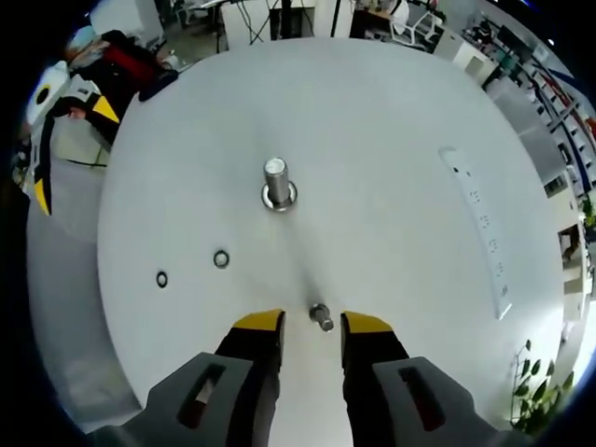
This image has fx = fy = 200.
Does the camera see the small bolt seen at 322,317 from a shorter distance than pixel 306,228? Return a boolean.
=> True
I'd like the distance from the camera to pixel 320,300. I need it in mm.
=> That's 178 mm.
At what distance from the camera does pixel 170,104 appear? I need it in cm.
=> Depth: 26.9 cm.
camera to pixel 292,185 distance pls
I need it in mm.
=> 197 mm from the camera.
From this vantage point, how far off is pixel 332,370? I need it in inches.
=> Looks like 6.1 in.
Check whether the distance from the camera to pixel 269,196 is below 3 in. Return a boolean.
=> False
